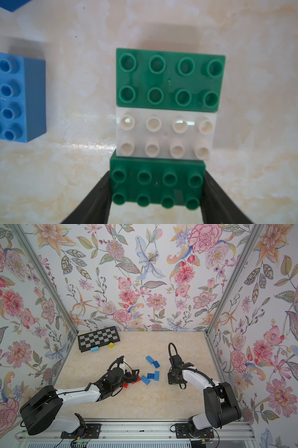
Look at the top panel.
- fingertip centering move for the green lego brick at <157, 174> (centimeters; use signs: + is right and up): (0.0, 1.5)
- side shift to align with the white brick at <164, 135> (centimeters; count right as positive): 0.5
